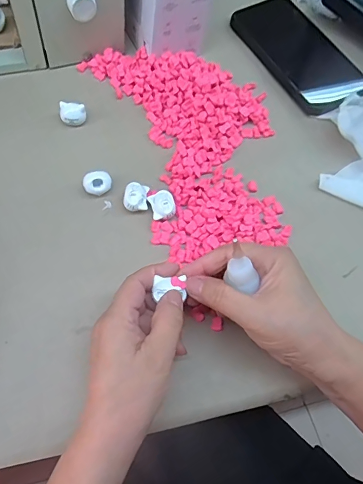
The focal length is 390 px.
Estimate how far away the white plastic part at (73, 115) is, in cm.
39.6
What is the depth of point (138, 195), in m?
0.347
